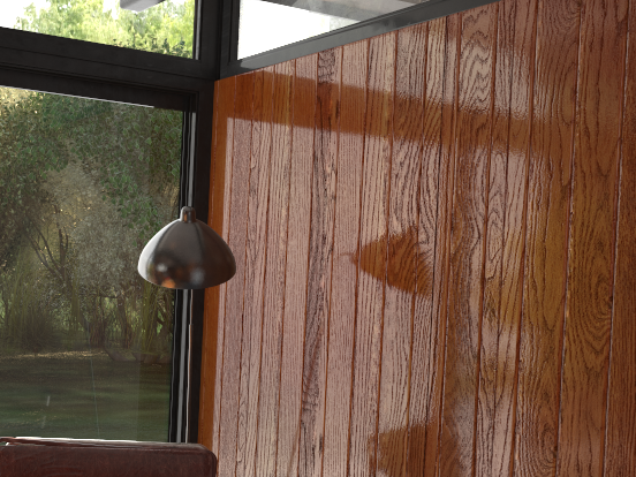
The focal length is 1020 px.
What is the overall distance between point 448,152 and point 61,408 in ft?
5.04

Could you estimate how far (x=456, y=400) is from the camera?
230 centimetres

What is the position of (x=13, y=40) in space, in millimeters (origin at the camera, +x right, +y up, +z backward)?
(-897, 580, -3020)

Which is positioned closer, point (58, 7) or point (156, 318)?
point (58, 7)

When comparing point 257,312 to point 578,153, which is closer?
point 578,153

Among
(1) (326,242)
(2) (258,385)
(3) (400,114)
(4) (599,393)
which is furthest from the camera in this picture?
(2) (258,385)

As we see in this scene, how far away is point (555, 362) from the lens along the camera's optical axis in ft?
6.75

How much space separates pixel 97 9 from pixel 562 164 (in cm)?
170

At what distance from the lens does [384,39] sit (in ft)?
8.57

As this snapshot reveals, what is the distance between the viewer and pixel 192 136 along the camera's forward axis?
336 cm

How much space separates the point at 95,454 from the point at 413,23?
53.6 inches

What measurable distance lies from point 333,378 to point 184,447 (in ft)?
1.44

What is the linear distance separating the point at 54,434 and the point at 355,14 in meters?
1.57

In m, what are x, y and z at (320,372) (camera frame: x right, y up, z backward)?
(0.01, -0.36, -2.76)

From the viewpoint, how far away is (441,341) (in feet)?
7.72

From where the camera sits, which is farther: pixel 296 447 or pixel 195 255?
pixel 296 447

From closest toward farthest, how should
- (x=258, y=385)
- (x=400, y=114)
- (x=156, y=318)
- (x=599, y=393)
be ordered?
1. (x=599, y=393)
2. (x=400, y=114)
3. (x=258, y=385)
4. (x=156, y=318)

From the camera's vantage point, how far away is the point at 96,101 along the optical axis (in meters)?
3.23

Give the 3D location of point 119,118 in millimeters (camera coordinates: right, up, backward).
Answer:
(-634, 383, -3267)

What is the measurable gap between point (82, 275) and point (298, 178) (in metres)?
0.80

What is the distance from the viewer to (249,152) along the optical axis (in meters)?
3.16

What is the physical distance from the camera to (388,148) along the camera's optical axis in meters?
2.57

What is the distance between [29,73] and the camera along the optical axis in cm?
310
